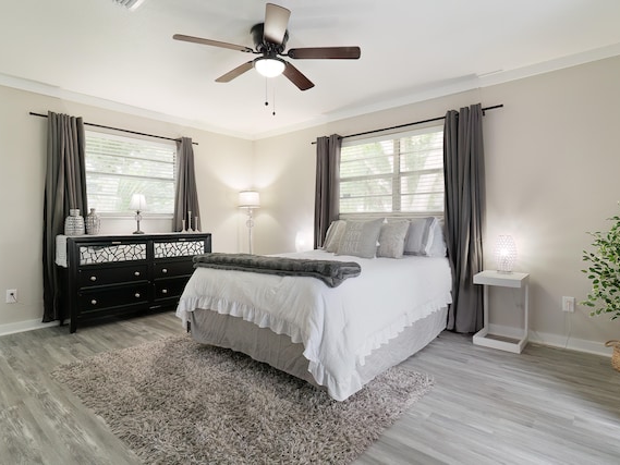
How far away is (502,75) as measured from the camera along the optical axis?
3254 mm

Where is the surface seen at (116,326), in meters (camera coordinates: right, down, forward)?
(-2.15, 1.04, 3.78)

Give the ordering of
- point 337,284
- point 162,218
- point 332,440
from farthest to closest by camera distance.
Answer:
point 162,218
point 337,284
point 332,440

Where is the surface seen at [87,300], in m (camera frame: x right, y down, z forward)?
(-2.34, 0.71, 3.60)

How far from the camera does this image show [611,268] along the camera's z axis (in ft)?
8.37

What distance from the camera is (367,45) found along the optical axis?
2.82 metres

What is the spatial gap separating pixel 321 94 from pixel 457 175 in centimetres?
180

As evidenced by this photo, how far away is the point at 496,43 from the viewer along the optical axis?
2726 millimetres

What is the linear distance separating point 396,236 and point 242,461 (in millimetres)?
2379

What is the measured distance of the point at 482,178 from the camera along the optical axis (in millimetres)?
3334

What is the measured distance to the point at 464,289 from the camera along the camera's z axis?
11.0ft

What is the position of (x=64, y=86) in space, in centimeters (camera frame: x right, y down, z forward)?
(-268, -160, 376)

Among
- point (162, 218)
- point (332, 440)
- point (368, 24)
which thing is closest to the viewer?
point (332, 440)

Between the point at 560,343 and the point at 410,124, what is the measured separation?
2720 mm

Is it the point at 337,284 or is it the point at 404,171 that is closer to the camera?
the point at 337,284

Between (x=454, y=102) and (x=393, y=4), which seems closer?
(x=393, y=4)

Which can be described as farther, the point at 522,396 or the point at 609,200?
the point at 609,200

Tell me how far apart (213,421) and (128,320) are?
263 cm

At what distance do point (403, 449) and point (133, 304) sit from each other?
134 inches

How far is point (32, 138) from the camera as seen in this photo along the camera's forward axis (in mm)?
3710

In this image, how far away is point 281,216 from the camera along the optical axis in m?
5.41

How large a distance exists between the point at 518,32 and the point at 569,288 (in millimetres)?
2221

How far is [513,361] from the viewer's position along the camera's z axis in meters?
2.68
